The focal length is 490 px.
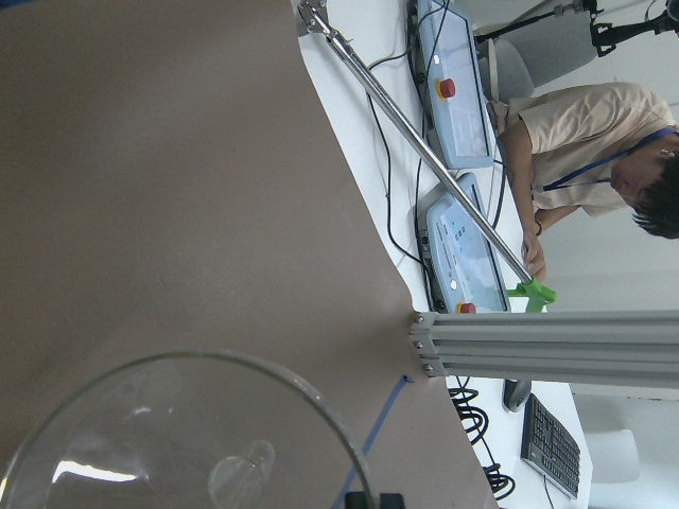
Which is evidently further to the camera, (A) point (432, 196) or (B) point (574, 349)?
(A) point (432, 196)

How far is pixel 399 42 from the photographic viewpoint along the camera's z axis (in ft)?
2.541

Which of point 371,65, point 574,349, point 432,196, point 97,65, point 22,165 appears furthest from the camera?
point 432,196

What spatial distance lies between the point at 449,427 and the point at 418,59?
560mm

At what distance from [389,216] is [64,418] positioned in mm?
522

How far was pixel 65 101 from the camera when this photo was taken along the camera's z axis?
0.250 m

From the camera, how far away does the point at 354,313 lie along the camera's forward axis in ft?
1.415

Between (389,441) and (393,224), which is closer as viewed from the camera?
(389,441)

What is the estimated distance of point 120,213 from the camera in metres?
0.269

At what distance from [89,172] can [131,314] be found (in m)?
0.079

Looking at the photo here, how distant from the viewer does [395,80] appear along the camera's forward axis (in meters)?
0.749

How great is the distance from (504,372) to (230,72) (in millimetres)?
351

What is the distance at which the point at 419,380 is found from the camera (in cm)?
50.6

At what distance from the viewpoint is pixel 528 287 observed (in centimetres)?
92.0

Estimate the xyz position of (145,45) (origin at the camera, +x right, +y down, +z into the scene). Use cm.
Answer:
(-11.4, -12.5, 29.0)

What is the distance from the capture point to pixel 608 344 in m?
0.394

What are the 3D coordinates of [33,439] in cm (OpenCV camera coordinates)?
(-14.0, 8.4, 22.4)

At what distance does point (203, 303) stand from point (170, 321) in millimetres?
25

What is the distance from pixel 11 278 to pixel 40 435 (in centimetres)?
7.4

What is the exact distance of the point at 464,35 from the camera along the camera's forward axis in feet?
2.987

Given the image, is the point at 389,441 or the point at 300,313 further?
the point at 389,441

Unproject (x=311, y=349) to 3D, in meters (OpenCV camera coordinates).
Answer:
(-0.022, 0.072, 0.383)

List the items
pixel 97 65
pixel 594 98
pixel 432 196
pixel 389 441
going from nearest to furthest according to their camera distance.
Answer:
1. pixel 97 65
2. pixel 389 441
3. pixel 432 196
4. pixel 594 98
